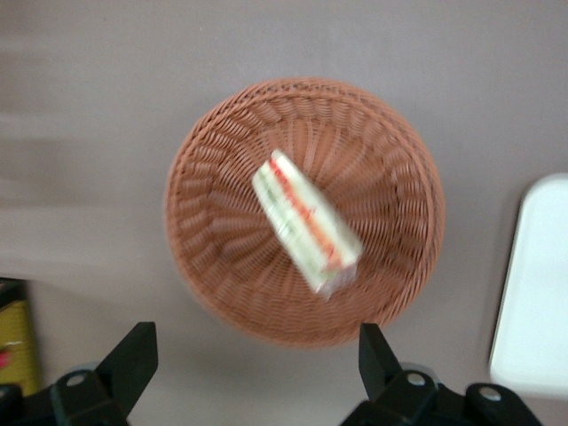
(1) on the wrist cam picture how far up or down is the sandwich seen at (306,223) from where the fingers aim
Solution: up 22 mm
(2) My fingers vs the sandwich seen at (306,223): how far apart, left to right?
Solution: right 31 mm
(3) Distance from the jaw tips to the sandwich seen at (306,223) along the approach axis?
Solution: around 156 mm
(4) In this picture, the basket seen at (214,267) is left of the gripper or right?
Solution: left
(5) Ignoring left-right and up-down, how far ahead of the fingers along the tool axis is the basket seen at (214,267)?
Solution: around 249 mm
